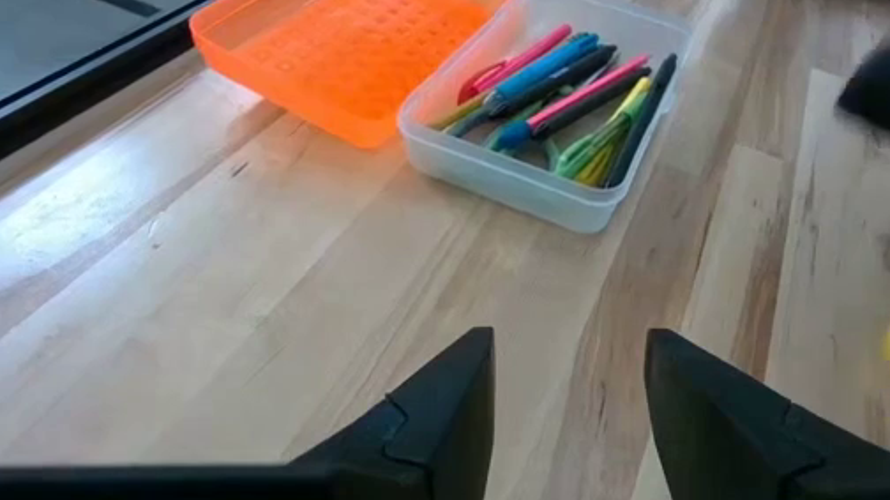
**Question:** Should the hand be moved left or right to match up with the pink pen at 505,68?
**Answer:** left

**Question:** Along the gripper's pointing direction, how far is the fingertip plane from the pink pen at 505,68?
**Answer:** 316 millimeters

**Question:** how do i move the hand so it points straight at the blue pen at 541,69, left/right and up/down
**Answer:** 2 millimeters to the left and 44 millimeters up

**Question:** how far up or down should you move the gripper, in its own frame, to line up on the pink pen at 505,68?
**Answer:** 45 millimeters up

